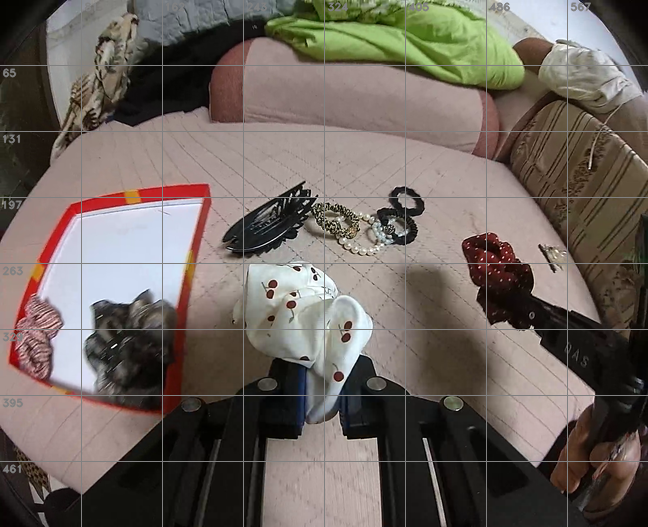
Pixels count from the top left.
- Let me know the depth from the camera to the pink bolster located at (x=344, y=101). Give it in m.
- around 0.473 m
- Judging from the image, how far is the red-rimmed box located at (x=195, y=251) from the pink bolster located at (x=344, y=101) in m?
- around 0.474 m
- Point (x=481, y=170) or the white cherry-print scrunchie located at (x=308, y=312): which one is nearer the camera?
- the white cherry-print scrunchie located at (x=308, y=312)
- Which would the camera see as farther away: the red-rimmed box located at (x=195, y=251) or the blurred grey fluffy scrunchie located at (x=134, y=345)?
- the red-rimmed box
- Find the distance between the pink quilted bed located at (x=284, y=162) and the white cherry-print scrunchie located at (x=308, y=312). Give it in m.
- around 0.342 m
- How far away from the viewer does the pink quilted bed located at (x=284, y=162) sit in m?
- around 0.370 m
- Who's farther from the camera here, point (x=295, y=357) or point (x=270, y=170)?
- point (x=270, y=170)
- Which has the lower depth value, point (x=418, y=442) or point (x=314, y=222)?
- point (x=418, y=442)
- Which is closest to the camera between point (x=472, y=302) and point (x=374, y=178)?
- point (x=472, y=302)
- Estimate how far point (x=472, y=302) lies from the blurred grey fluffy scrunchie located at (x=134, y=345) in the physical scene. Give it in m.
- around 0.338 m
